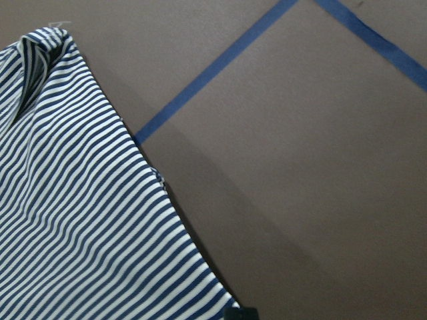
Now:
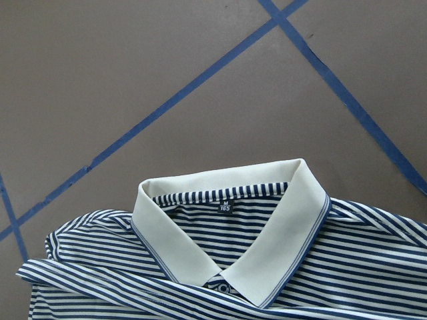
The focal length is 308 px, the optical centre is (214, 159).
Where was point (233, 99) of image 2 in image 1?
[251, 107]
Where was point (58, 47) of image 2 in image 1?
out of view
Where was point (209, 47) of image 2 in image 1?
[204, 37]
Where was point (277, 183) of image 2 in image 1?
moved
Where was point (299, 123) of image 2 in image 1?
[360, 133]
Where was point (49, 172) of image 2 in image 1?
out of view
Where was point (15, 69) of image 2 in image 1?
out of view
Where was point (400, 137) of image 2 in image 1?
out of view
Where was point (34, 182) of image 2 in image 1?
out of view
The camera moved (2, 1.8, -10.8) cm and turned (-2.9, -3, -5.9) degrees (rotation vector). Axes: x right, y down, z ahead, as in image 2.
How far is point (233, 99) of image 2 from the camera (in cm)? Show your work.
Same point in image 1: (251, 107)
Lens distortion: small
Without the rotation = (251, 107) rotated by (2.9, 3, 5.9) degrees = (274, 95)
Shift in x = 274 - 233 = 41 px
Pixels from centre = 274 - 214 = 60 px
Depth = (focal length * move right - pixels from centre * move ahead) / shift = (308 * 2 - 60 * (-10.8)) / 41 = (616 - (-648)) / 41 = 1264 / 41 = 30.8 cm
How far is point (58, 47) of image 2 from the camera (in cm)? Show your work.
Same point in image 1: out of view, so can't triangulate
Depth by eye: about 41.1 cm
